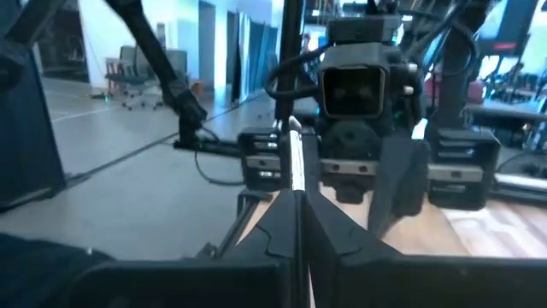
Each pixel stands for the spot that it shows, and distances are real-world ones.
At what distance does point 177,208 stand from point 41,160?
976 mm

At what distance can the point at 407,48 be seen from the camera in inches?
12.71

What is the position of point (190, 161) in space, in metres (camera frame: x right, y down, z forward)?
(-0.793, 0.054, 2.720)

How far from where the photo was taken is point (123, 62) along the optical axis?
4.683 meters

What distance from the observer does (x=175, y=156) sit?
110.60 inches

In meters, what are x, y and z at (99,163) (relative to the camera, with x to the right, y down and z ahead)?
(-1.550, 0.073, 2.490)

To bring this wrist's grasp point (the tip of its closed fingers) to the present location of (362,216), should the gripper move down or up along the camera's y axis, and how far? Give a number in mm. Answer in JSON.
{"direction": "down", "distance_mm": 87}

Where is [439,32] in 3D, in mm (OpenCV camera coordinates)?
(197, -144, 321)

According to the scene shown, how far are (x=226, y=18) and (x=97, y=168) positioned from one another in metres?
3.693

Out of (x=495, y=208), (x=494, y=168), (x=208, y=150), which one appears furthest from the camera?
(x=208, y=150)

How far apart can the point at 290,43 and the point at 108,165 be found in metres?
2.458

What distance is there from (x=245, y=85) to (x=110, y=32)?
2440mm

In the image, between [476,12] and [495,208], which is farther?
[495,208]

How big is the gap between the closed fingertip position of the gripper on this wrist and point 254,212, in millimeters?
369

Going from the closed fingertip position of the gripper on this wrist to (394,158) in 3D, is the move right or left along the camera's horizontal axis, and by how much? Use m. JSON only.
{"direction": "right", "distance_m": 0.067}

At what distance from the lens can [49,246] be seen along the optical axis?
50.8cm

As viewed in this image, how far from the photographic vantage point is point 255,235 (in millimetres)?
68

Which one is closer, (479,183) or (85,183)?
(479,183)

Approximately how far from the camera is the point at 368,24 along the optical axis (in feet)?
0.740

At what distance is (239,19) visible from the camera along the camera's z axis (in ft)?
16.528

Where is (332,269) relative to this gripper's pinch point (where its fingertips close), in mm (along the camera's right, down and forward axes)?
(4, 9, -42)

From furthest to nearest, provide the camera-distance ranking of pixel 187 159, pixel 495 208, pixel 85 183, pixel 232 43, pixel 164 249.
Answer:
pixel 232 43 > pixel 187 159 > pixel 85 183 > pixel 164 249 > pixel 495 208

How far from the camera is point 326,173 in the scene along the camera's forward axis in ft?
0.696

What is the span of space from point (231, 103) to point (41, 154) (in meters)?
3.476

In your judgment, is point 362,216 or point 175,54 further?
point 175,54

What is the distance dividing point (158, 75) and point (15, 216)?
1.736m

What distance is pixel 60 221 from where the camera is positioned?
5.530 ft
